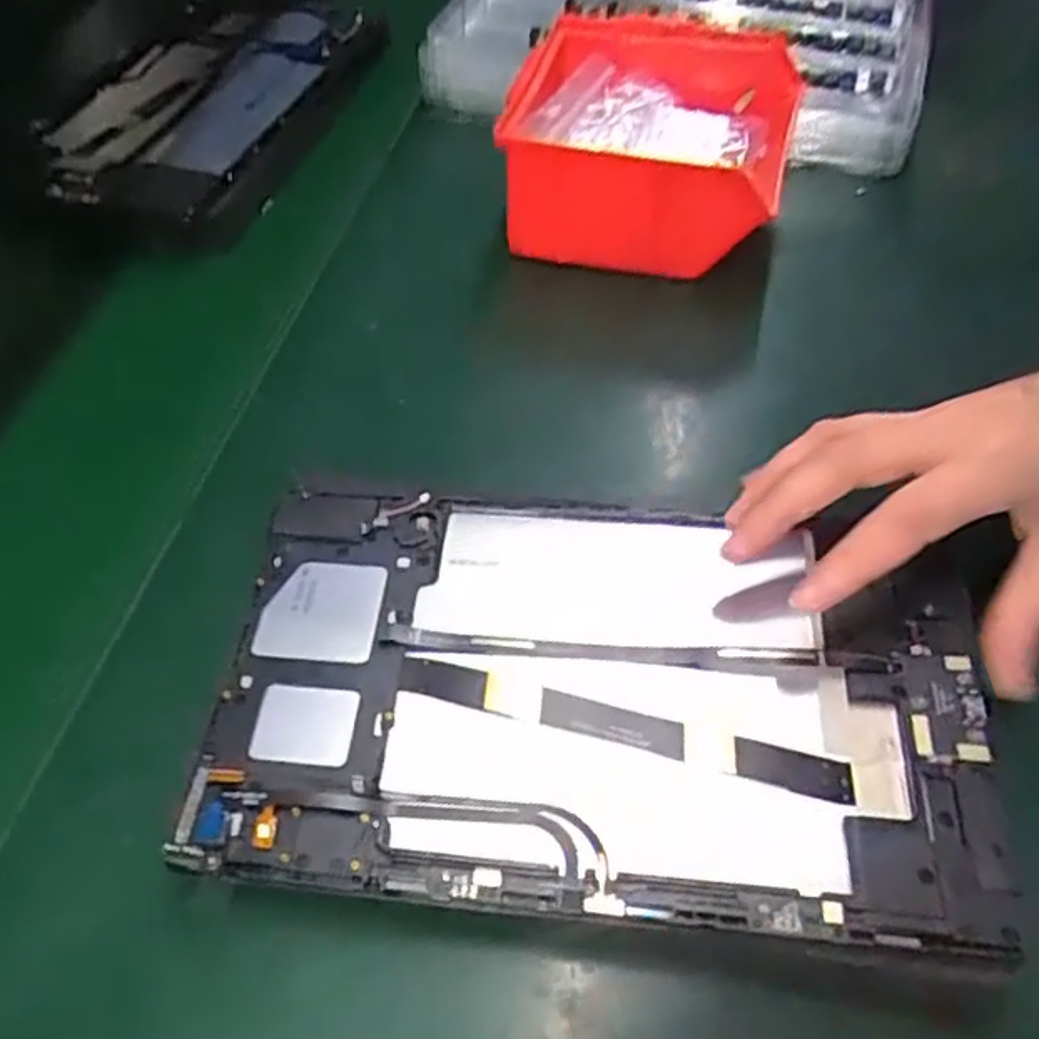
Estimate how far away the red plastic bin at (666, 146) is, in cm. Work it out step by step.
Opposite edges: (493, 136), (792, 135)
Physical size ~ 15.3 cm
Size in pixels = sqrt((792 - 493)**2 + (136 - 135)**2) = 299 px
Focal length ~ 940 px
Distance = focal length * physical size / size in pixels = 940 * 15.3 / 299 = 48.1 cm
